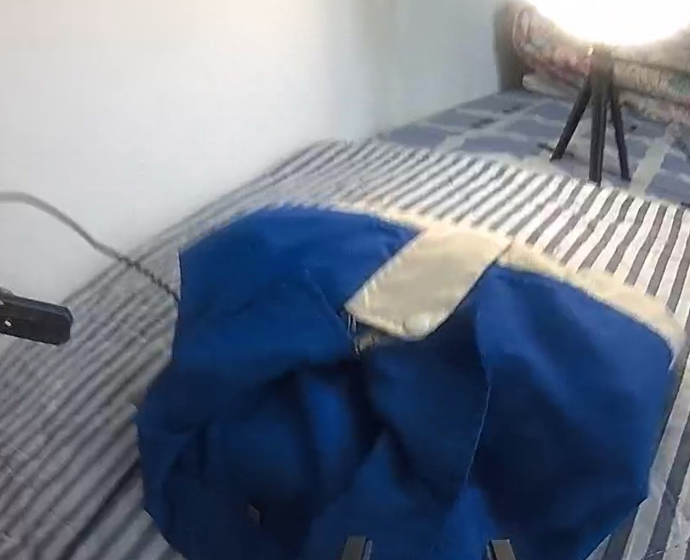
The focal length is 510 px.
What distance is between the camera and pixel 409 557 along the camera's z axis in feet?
0.632

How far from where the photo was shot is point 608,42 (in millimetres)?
569

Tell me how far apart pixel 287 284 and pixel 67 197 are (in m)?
0.394

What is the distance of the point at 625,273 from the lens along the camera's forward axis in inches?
17.15

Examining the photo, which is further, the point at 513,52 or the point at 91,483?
the point at 513,52

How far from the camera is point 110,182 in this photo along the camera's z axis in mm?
595

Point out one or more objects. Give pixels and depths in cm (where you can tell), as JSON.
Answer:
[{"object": "ring light tripod", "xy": [596, 114]}, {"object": "blue garment", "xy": [384, 405], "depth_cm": 24.8}]

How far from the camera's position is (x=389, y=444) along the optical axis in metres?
0.236

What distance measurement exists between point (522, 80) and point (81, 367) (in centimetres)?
117.5

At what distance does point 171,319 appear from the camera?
0.459 m

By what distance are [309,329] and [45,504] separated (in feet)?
0.736

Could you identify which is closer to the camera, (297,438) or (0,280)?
(297,438)

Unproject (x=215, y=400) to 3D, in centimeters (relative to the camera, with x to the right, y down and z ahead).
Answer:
(-7.2, 6.3, 27.3)

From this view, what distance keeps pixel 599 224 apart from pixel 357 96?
1.662 ft

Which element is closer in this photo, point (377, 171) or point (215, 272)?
point (215, 272)

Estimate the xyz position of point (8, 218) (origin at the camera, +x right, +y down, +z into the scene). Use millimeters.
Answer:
(-382, -96, 502)

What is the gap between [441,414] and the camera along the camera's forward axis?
0.231 m

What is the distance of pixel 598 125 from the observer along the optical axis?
0.607 m
